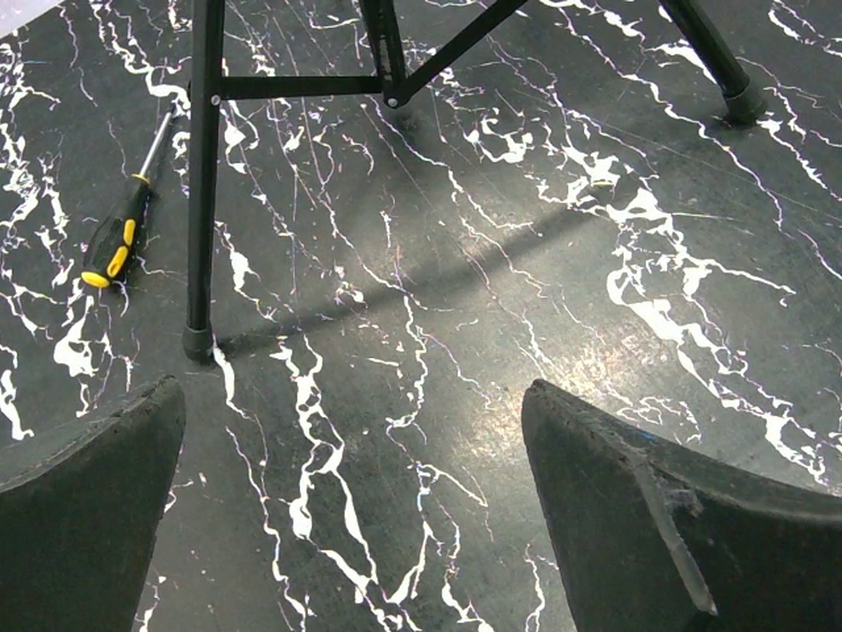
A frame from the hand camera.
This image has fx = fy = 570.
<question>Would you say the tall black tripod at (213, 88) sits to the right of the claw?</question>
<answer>no</answer>
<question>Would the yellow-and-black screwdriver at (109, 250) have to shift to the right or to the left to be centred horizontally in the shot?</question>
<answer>right</answer>
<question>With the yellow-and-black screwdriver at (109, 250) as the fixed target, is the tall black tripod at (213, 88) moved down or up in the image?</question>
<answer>down</answer>
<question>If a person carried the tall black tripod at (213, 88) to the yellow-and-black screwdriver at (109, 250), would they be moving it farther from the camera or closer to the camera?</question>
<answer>farther</answer>
